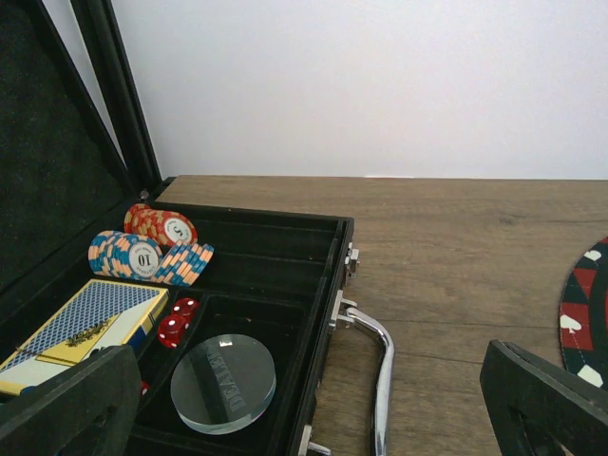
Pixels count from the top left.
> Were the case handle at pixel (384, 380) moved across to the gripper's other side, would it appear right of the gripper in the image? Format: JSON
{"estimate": "no"}
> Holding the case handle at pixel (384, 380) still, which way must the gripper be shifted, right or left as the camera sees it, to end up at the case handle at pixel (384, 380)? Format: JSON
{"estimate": "right"}
